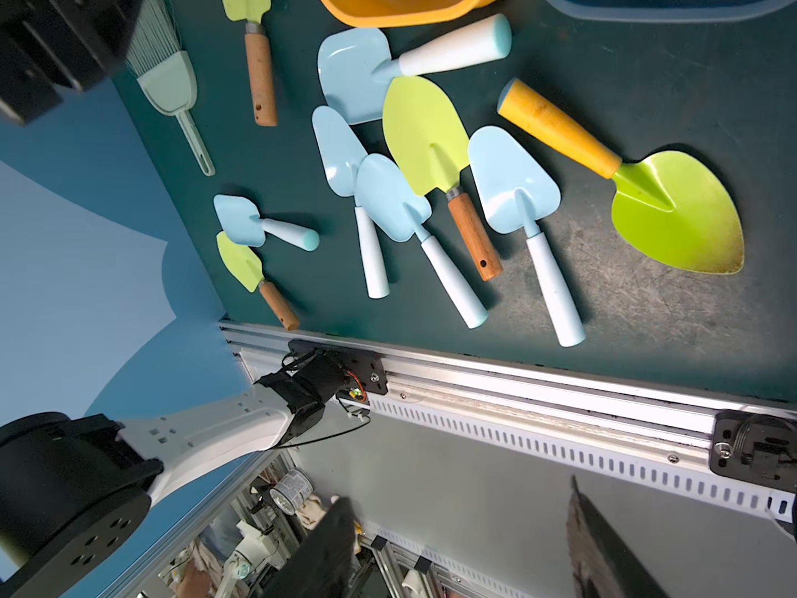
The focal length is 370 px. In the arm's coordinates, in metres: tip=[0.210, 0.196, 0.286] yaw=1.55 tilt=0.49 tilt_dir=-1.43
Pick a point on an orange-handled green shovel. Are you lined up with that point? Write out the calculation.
Orange-handled green shovel: at (675, 215)
Going straight down, the gripper lands at: (620, 217)
Gap right in the picture ~ 0.038 m
Gap up in the picture ~ 0.007 m
Picture right, in the arm's axes = (cos(yaw), sin(yaw)) = (cos(1.55), sin(1.55)) = (0.021, 1.000)
Picture up, in the arm's axes = (-sin(yaw), cos(yaw)) = (-1.000, 0.021)
Move = gap right * picture right + gap up * picture up = 0.038 * (0.021, 1.000) + 0.007 * (-1.000, 0.021) = (-0.006, 0.038) m
New position = tip + move = (0.210, 0.196) + (-0.006, 0.038) = (0.204, 0.234) m
Length of the move = sqrt((-0.006)**2 + 0.038**2) = 0.038 m
Lined up (within 0.02 m)? 0.038 >= 0.02, so no
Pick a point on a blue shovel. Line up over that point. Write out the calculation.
Blue shovel: at (516, 187)
Going straight down, the gripper lands at: (620, 217)
Gap right in the picture ~ -0.086 m
Gap up in the picture ~ 0.013 m
Picture right, in the arm's axes = (cos(yaw), sin(yaw)) = (cos(1.55), sin(1.55)) = (0.021, 1.000)
Picture up, in the arm's axes = (-sin(yaw), cos(yaw)) = (-1.000, 0.021)
Move = gap right * picture right + gap up * picture up = -0.086 * (0.021, 1.000) + 0.013 * (-1.000, 0.021) = (-0.015, -0.086) m
New position = tip + move = (0.210, 0.196) + (-0.015, -0.086) = (0.195, 0.110) m
Length of the move = sqrt((-0.015)**2 + (-0.086)**2) = 0.087 m
Lined up before the move (within 0.02 m)? 0.087 >= 0.02, so no
